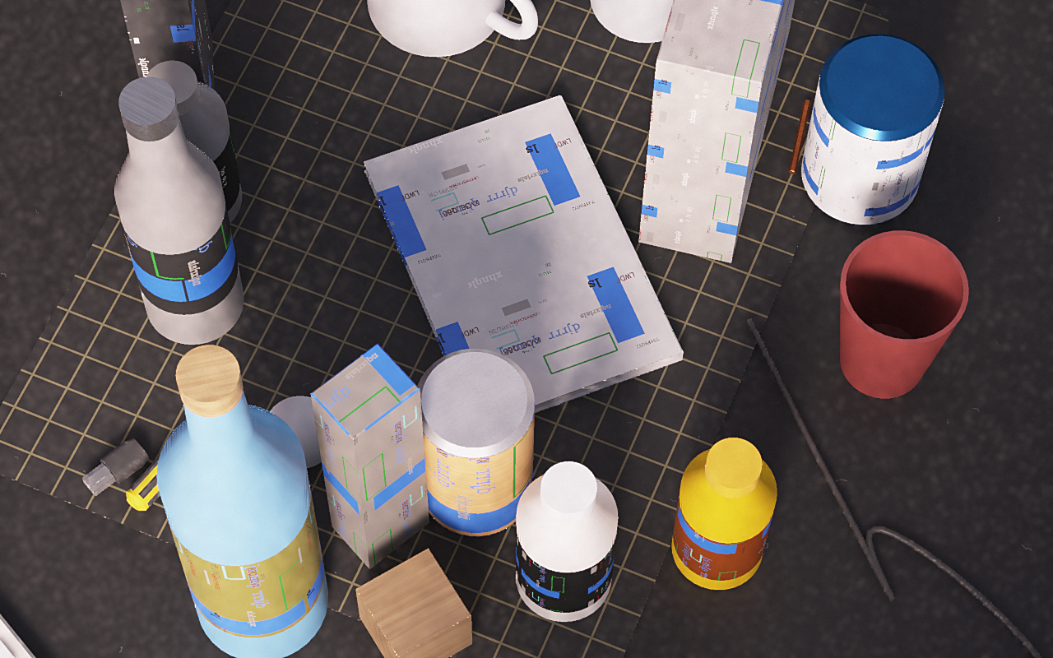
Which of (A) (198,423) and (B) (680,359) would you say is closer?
(A) (198,423)

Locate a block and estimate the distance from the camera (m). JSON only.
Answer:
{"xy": [415, 611], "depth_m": 1.410}

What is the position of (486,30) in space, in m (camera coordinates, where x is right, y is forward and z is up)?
(-0.026, 1.627, 0.191)

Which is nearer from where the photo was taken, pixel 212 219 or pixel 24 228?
pixel 212 219

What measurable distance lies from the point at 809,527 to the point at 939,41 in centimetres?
35.3

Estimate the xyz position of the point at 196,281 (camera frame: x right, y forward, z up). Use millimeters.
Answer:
(-191, 1466, 27)

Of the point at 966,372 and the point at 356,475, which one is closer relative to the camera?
the point at 356,475

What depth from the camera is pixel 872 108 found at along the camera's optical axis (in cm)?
148.5

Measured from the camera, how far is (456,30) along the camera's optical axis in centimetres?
160.5

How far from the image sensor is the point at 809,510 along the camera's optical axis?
1.491 meters

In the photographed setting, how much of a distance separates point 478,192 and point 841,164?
0.225 metres

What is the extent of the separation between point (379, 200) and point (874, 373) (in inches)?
12.89

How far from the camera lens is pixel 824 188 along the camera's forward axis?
5.094ft

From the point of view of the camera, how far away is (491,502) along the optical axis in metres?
1.434

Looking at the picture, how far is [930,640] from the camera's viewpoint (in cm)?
145.6

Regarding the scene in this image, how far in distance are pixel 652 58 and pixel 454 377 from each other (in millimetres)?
333

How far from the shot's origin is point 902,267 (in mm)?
1491

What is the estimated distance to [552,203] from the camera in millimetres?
1567
